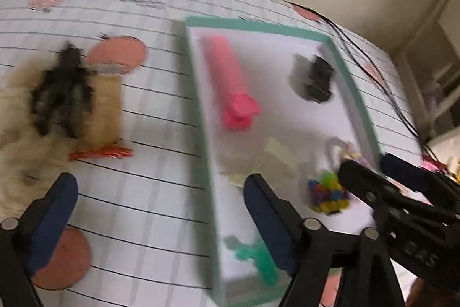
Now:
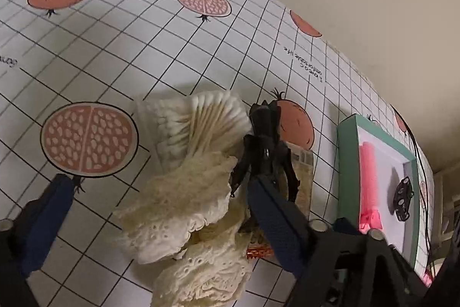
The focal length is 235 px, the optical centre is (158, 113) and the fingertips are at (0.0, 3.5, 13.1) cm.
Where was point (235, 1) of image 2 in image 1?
out of view
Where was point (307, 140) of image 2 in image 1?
[136, 59]
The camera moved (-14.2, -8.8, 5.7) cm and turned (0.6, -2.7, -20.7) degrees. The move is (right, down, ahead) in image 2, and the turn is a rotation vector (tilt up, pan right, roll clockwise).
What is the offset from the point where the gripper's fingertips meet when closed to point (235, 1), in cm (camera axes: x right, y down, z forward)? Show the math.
Same point in image 1: out of view, so can't triangulate
Depth ≈ 28.3 cm
Right of the camera ≈ 10.4 cm
Down from the camera ≈ -15.3 cm
Offset = (right, down, depth) - fingertips = (10.4, -15.3, 28.3) - (0.0, 3.5, 13.1) = (10.4, -18.8, 15.2) cm
Between the fingers? no
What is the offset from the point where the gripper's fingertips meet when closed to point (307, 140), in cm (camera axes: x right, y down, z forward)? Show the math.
Same point in image 1: (136, 59)
Lens distortion: too large to triangulate
Depth ≈ 20.5 cm
Right of the camera ≈ 15.2 cm
Down from the camera ≈ 2.8 cm
Offset = (right, down, depth) - fingertips = (15.2, 2.8, 20.5) - (0.0, 3.5, 13.1) = (15.2, -0.7, 7.4) cm
Between the fingers? no
